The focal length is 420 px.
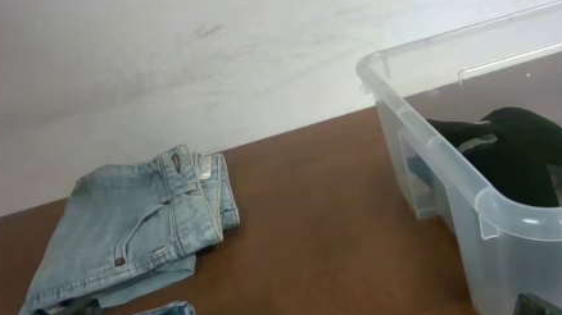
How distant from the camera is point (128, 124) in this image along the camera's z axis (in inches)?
24.43

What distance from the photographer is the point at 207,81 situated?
60.1 centimetres

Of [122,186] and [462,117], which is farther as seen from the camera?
[122,186]

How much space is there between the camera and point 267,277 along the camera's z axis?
368 millimetres

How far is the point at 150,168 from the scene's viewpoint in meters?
0.560

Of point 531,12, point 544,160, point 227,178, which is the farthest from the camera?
point 227,178

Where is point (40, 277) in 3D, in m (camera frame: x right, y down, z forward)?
(-0.221, 0.111, 0.394)

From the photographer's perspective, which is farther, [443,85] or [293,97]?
[293,97]

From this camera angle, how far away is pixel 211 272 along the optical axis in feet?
1.310

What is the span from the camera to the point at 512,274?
0.184m

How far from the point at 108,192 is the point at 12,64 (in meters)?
0.222

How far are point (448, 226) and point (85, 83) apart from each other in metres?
0.504

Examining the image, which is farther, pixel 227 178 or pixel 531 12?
pixel 227 178

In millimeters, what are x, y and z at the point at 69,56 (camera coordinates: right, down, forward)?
(-280, -133, 578)

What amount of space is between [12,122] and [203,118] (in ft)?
0.863

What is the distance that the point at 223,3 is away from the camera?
559mm

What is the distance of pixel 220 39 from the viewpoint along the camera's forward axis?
1.896ft

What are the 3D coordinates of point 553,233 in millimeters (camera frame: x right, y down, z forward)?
(102, 29, 147)

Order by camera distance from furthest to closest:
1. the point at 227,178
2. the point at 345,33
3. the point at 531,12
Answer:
the point at 345,33 → the point at 227,178 → the point at 531,12

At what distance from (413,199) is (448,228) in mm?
39

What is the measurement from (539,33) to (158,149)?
0.511m

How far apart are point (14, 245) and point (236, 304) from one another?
1.248ft

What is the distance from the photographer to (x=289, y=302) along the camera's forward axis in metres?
0.334
